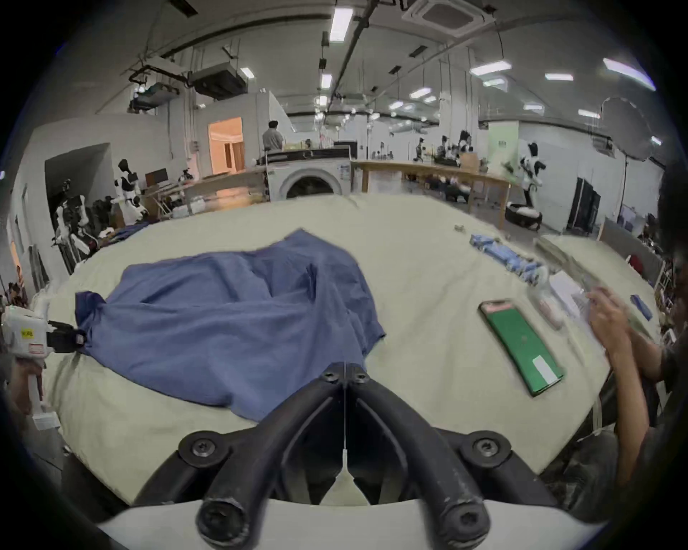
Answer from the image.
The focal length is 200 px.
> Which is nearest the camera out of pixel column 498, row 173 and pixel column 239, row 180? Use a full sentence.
Looking at pixel column 498, row 173 and pixel column 239, row 180, the camera sits closer to pixel column 239, row 180.
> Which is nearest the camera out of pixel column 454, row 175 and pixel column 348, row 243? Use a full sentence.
Looking at pixel column 454, row 175 and pixel column 348, row 243, the camera sits closer to pixel column 348, row 243.
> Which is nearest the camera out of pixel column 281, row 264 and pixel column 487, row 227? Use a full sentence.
Looking at pixel column 281, row 264 and pixel column 487, row 227, the camera sits closer to pixel column 281, row 264.
